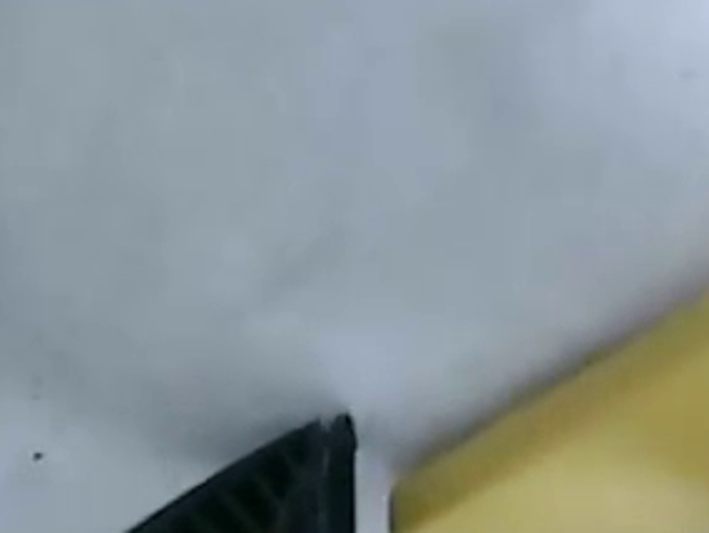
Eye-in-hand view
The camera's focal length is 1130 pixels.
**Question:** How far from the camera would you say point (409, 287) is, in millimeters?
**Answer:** 126 millimeters

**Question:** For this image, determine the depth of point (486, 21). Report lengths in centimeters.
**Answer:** 11 centimeters

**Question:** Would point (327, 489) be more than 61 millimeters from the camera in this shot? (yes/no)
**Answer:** yes

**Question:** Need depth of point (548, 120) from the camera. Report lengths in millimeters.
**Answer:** 115 millimeters

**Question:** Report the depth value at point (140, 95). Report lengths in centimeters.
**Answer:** 12 centimeters

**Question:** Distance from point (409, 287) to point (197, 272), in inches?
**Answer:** 1 inch

